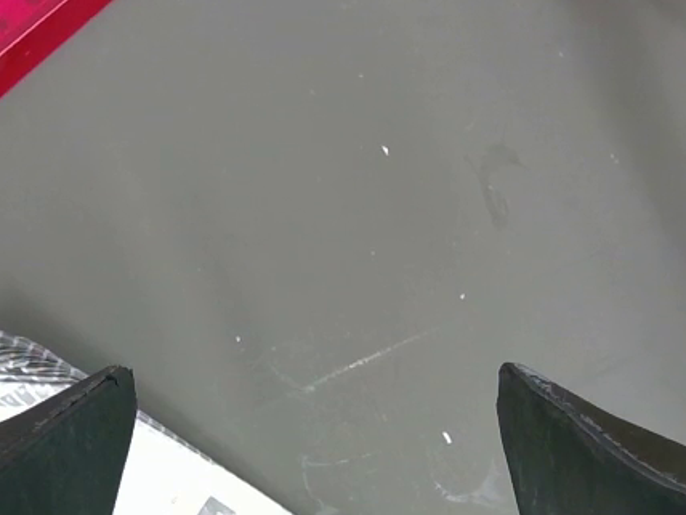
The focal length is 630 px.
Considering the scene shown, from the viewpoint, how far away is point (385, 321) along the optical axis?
388 mm

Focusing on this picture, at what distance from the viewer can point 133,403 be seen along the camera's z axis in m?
0.145

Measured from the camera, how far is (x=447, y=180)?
1.390ft

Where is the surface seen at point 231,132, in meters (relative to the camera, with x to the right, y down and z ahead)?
(-0.068, -0.075, 0.381)

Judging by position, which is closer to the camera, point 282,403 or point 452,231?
point 282,403

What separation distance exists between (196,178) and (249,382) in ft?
0.403

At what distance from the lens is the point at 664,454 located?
0.089 metres

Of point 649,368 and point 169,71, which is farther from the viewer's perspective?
point 649,368

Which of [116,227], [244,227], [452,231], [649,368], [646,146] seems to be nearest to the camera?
[116,227]

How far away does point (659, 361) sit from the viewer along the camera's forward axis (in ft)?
1.476

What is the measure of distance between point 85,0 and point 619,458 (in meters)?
0.372

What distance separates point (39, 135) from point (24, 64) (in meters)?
0.040

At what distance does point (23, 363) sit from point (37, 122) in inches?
5.56

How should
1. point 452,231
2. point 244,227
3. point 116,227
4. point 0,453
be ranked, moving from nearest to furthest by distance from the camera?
point 0,453, point 116,227, point 244,227, point 452,231

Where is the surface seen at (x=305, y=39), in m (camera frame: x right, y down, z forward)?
(-0.025, -0.140, 0.411)

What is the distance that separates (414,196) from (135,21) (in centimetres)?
20.1

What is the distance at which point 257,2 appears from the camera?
406mm

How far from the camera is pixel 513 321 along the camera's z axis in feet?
1.370

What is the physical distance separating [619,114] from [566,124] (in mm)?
50

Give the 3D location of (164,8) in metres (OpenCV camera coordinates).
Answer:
(-0.109, -0.151, 0.384)

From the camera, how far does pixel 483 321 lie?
1.346 ft

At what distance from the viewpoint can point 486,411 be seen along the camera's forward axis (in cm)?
39.8
